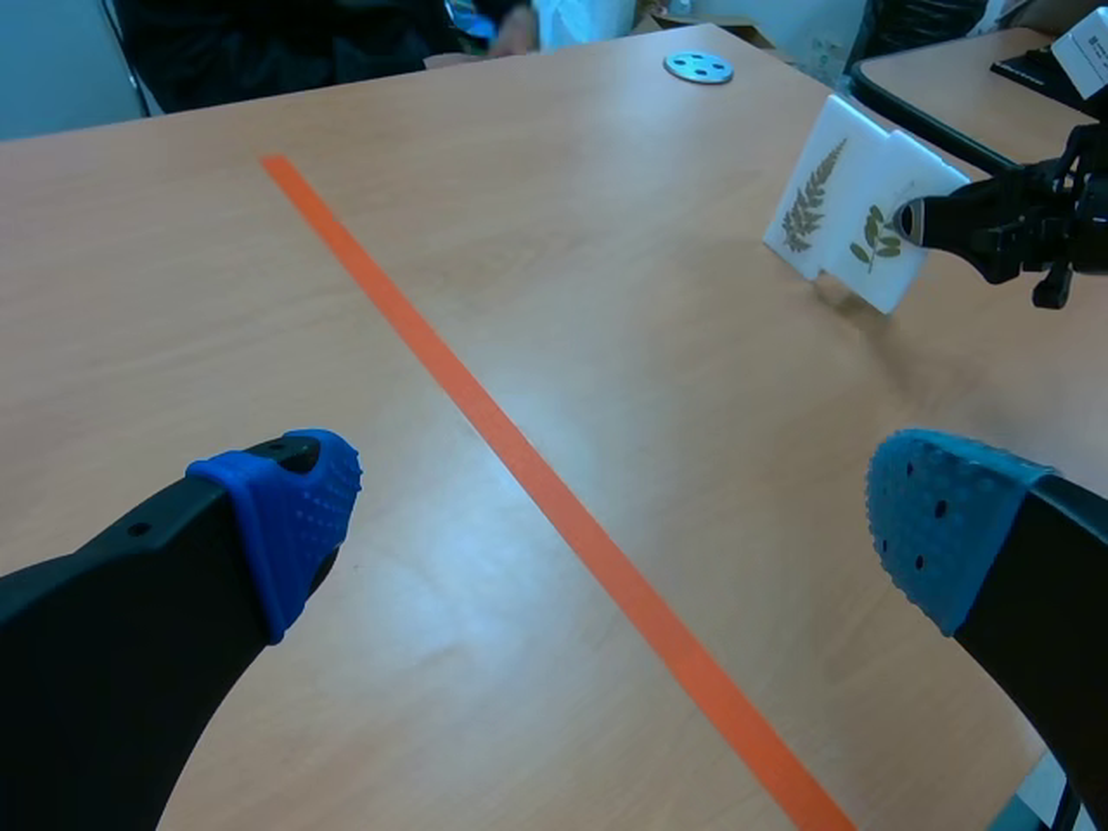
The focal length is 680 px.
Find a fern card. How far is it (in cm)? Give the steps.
Location: (843, 142)
Edge pixels: (787, 261), (860, 115)
Size in pixels = √((860 - 787)² + (261 - 115)²) = 163 px
True size ≈ 10.4 cm
Depth = focal length × true size / size in pixels = 680 × 10.4 / 163 = 43.4 cm
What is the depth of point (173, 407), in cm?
34.6
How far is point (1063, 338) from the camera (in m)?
0.47
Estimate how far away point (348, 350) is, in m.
0.39
